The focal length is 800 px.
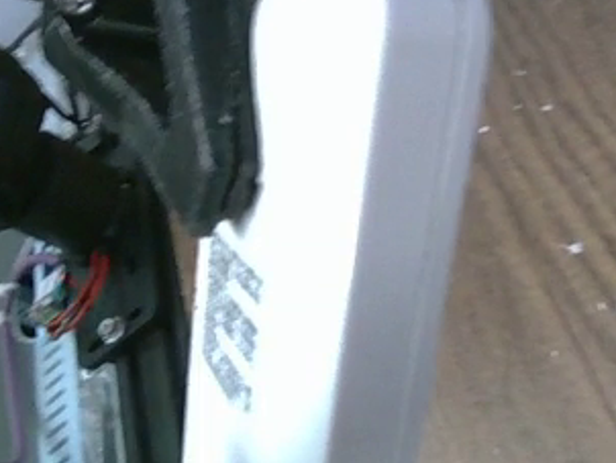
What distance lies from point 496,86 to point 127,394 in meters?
0.25

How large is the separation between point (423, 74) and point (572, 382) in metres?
0.23

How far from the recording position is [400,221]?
0.08 meters

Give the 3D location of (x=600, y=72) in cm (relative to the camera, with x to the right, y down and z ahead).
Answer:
(12.2, -6.6, 32.9)

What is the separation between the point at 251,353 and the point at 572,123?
0.26 m

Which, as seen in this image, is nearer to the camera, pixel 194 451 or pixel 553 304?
pixel 194 451

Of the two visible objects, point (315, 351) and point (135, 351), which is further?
point (135, 351)

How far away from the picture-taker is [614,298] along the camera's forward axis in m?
0.29

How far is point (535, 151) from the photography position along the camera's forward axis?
334 millimetres

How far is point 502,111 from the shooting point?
1.163ft

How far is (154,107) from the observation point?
0.382ft

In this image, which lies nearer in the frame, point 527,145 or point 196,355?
point 196,355

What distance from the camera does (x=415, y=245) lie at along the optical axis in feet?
0.28

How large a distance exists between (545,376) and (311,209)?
23.0cm

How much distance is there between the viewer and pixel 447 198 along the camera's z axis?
0.08m

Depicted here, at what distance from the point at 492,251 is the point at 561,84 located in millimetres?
79

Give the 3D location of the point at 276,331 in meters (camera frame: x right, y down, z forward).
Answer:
(-0.004, 0.012, 0.093)

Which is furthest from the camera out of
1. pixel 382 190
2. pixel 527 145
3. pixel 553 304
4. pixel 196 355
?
pixel 527 145

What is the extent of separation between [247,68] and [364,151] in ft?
0.08

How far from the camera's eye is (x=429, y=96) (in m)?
0.08

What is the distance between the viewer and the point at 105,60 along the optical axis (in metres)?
0.13

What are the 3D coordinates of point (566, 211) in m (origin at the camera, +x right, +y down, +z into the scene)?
(0.103, -0.008, 0.314)

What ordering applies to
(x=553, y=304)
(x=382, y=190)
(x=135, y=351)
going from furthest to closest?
(x=135, y=351) > (x=553, y=304) > (x=382, y=190)
